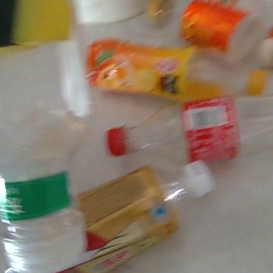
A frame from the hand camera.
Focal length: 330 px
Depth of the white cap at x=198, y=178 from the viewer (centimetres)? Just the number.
28.4
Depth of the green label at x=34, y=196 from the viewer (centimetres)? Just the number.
15.3
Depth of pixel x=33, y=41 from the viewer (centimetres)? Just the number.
12.0
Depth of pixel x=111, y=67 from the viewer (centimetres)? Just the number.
37.1
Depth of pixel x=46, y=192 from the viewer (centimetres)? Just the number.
15.5
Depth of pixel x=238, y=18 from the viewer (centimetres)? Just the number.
35.9
